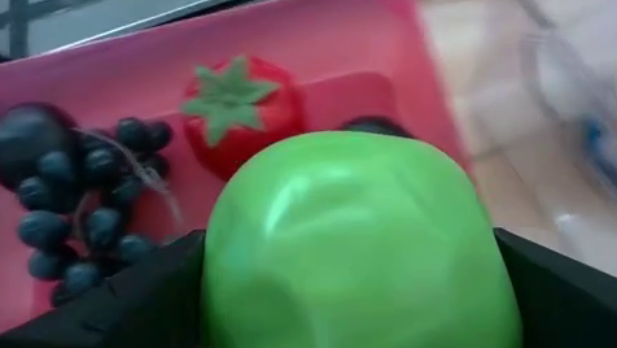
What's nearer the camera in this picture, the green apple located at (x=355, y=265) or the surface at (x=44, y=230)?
the green apple located at (x=355, y=265)
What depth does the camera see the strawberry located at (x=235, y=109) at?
19.8 centimeters
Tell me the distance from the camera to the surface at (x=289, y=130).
20.4 centimeters
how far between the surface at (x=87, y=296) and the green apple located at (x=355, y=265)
4.5 centimeters
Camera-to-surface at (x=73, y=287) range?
18.6 centimeters
